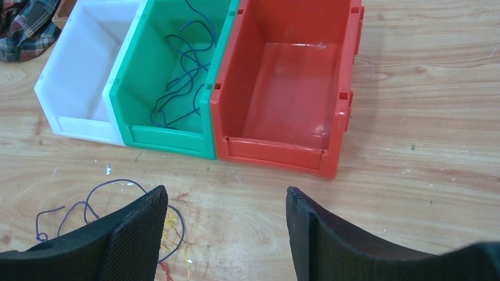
[request] Which half of a mirrored copy of this photo contains the part of the white bin @ column 103, row 19, right or left?
[reply] Right.
[request] Cropping away the half of the image with the part of the white bin @ column 103, row 19, which half would be kept, right or left?
[reply] Right.
